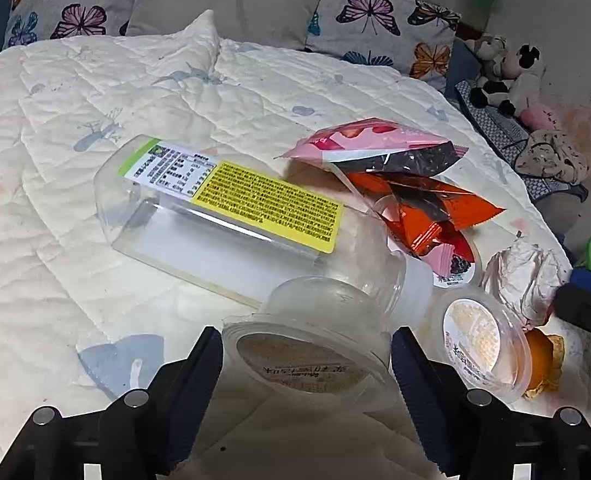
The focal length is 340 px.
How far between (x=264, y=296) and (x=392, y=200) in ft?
0.301

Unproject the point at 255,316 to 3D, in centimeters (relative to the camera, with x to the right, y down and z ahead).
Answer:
(-1.2, 2.3, 10.1)

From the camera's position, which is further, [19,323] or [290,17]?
[290,17]

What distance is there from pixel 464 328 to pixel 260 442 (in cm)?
11.5

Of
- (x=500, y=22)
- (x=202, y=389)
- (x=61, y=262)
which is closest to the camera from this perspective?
(x=202, y=389)

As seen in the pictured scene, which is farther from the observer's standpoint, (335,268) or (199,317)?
(335,268)

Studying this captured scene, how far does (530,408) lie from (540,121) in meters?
1.185

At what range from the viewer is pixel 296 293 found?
11.0 cm

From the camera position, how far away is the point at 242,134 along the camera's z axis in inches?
10.35

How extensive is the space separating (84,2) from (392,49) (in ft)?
3.341

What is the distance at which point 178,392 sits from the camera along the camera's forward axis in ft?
0.242

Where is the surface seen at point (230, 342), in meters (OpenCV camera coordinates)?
(-0.022, 0.034, 0.107)

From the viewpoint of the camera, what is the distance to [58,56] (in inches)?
12.36

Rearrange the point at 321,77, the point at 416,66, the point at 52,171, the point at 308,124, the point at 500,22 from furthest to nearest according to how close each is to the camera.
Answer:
the point at 500,22 → the point at 416,66 → the point at 321,77 → the point at 308,124 → the point at 52,171

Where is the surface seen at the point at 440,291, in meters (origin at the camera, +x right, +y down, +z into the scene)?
(0.083, 0.029, 0.179)

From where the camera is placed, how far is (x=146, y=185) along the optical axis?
0.128 metres

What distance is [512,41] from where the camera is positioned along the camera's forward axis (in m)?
1.094

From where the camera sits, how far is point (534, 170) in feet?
2.778

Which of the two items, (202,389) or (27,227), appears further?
(27,227)

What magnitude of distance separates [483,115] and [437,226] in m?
1.215

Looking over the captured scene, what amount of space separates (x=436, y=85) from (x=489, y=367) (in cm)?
120.3

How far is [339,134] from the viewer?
8.19 inches

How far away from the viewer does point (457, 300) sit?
0.159 metres
